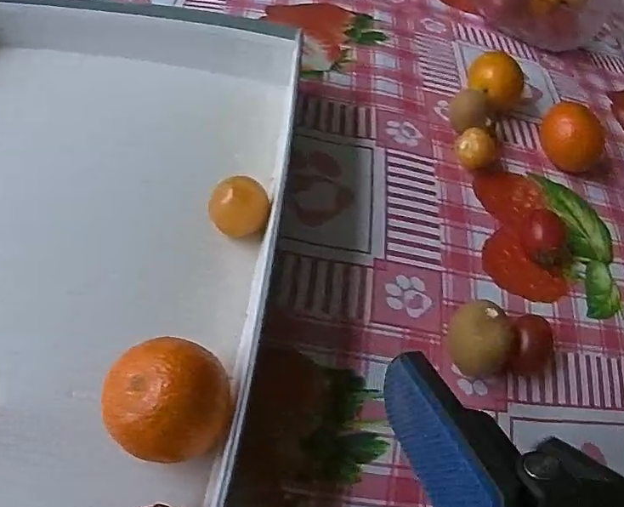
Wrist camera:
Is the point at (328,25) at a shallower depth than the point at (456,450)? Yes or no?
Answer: no
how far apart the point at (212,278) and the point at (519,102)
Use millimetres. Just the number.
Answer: 200
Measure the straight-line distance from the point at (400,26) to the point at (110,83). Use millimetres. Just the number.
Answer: 192
